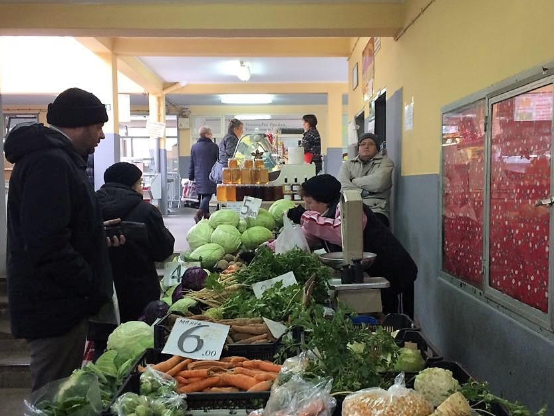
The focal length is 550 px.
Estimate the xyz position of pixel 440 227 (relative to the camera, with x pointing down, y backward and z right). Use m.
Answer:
(0.15, -4.26, 1.27)

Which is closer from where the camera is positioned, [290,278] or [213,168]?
[290,278]

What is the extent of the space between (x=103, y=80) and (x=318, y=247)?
216 inches

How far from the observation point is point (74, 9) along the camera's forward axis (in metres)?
5.32

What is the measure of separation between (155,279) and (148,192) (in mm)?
11614

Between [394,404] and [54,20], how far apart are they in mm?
5272

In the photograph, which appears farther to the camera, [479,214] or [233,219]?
[233,219]

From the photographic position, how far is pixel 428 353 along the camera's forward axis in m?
1.93

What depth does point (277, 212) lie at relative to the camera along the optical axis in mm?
5169

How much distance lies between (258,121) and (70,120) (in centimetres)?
1513

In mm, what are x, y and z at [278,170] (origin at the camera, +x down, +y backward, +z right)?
(-430, -6402, 24)

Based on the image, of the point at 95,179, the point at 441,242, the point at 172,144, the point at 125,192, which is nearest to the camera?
the point at 125,192

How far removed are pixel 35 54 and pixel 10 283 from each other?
26.2 ft

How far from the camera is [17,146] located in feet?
7.26

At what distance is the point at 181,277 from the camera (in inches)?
134

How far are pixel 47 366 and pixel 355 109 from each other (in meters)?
7.25

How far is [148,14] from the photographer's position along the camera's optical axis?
534 centimetres

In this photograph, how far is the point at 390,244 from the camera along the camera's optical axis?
354 centimetres

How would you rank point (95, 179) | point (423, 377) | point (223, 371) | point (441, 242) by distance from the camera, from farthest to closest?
1. point (95, 179)
2. point (441, 242)
3. point (223, 371)
4. point (423, 377)

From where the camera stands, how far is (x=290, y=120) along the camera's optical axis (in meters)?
17.6

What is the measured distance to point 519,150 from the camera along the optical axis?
287cm

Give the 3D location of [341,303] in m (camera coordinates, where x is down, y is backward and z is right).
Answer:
(0.38, -2.21, 0.26)

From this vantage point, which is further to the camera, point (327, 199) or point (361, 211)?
point (327, 199)
